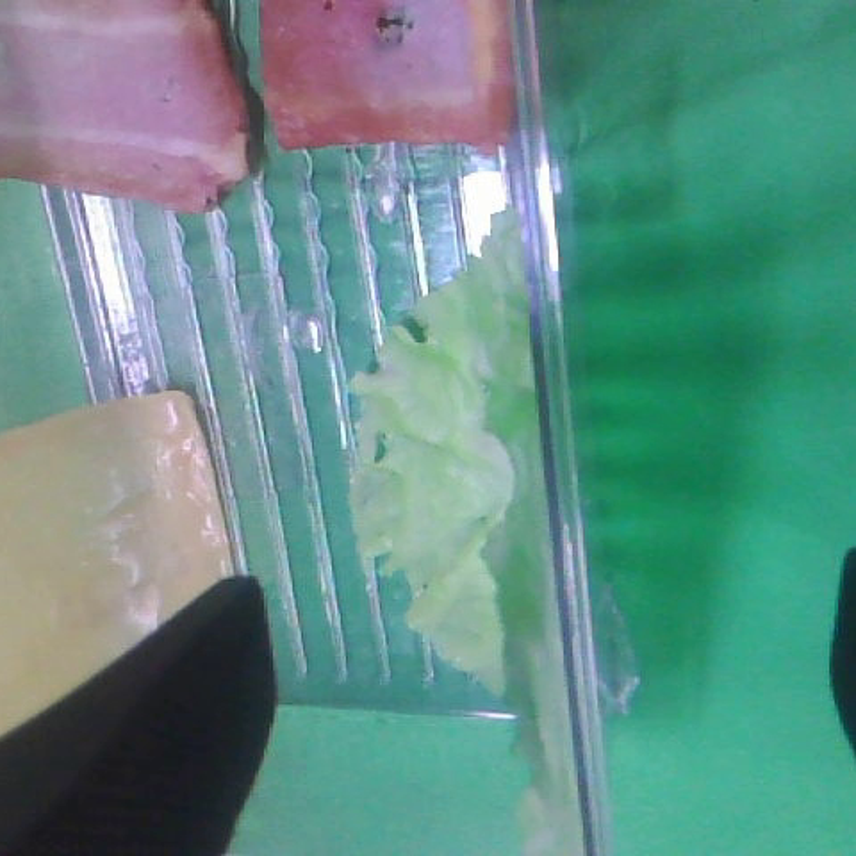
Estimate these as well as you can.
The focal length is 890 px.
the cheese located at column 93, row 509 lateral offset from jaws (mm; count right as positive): -96
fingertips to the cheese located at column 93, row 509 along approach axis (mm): 78
